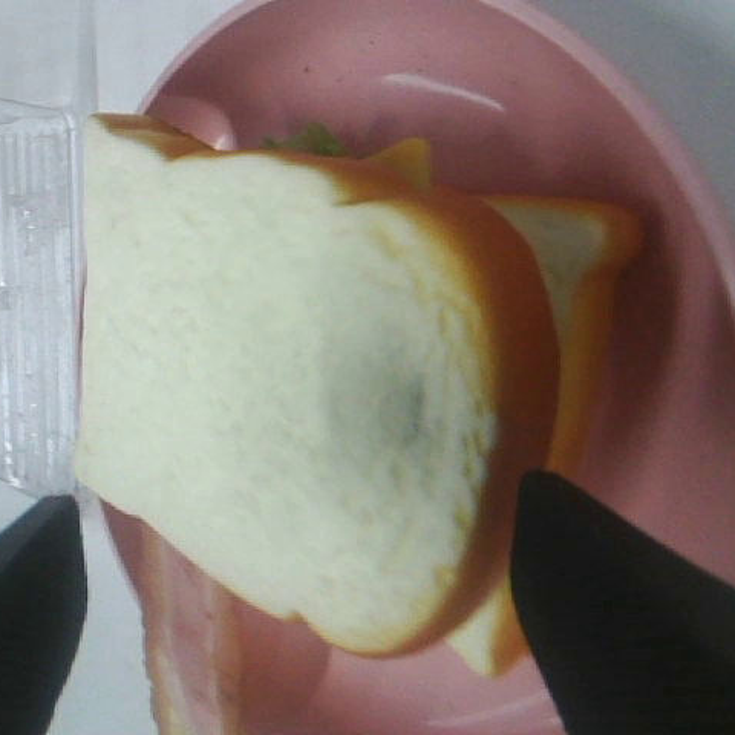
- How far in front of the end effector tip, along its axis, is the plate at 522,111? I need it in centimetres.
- Roughly 7cm.
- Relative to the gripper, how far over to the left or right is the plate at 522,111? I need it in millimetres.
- Right: 52mm.
